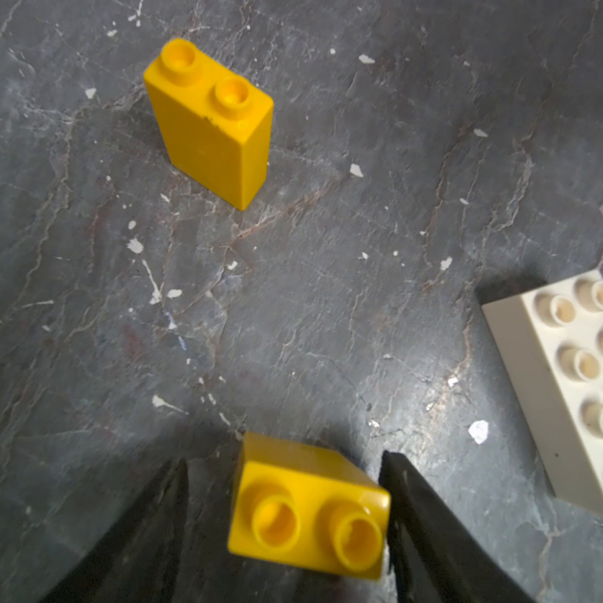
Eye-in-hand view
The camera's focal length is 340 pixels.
Q1. How close are the fingertips to the orange-yellow brick located at (310, 509), distance-wise?
A1. Approx. 3.0 cm.

